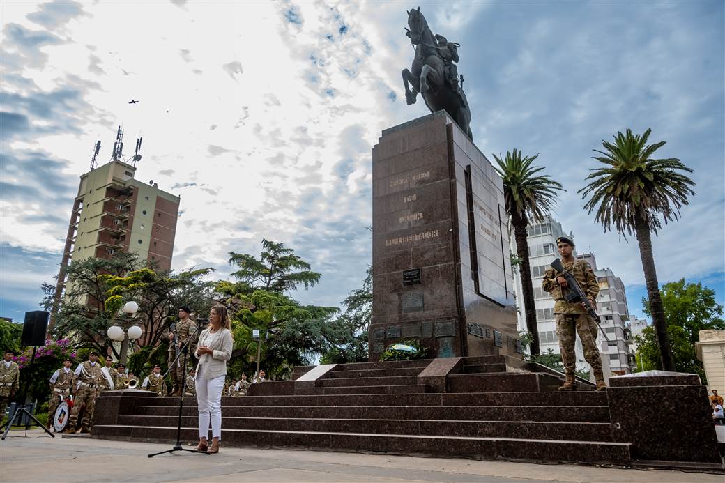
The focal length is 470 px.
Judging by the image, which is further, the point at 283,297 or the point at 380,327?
the point at 283,297

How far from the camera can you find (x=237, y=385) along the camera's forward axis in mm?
24188

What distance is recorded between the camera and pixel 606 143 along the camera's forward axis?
93.4 feet

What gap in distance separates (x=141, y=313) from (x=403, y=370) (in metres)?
27.8

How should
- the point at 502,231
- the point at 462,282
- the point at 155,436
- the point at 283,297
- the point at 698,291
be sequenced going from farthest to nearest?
1. the point at 698,291
2. the point at 283,297
3. the point at 502,231
4. the point at 462,282
5. the point at 155,436

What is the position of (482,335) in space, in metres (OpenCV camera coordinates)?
(3.10, 2.44, 12.19)

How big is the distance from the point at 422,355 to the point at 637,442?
6641mm

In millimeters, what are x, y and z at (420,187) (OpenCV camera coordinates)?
(1675, -1584, 13695)

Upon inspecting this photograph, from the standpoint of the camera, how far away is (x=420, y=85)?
1571 cm

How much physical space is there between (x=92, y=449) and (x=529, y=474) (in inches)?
228

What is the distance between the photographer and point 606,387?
5.91 meters

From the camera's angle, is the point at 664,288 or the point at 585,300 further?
the point at 664,288

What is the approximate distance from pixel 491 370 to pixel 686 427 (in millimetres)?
5311

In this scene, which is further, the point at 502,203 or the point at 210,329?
the point at 502,203

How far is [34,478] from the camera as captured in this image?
12.0ft

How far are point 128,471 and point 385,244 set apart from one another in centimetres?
998

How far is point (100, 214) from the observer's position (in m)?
63.0

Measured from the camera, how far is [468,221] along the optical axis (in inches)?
529

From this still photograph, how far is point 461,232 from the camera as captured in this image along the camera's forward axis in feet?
42.0

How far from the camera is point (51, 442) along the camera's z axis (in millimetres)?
8367

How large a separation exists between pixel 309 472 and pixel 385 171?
11164mm

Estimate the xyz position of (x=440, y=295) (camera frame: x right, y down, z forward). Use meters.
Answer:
(2.03, 1.40, 12.14)

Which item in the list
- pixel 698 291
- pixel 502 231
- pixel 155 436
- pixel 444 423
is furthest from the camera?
pixel 698 291
